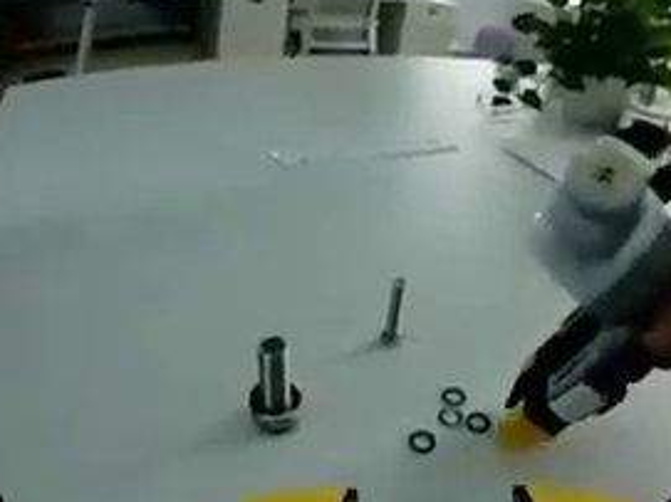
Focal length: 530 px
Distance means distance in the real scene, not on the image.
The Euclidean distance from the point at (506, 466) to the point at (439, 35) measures 361.1 cm.
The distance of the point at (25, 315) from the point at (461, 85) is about 104.9 cm.
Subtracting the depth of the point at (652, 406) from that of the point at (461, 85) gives 80.2 cm.
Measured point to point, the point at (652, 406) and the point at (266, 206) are 45.0 cm apart.
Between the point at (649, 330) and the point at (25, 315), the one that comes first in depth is the point at (649, 330).
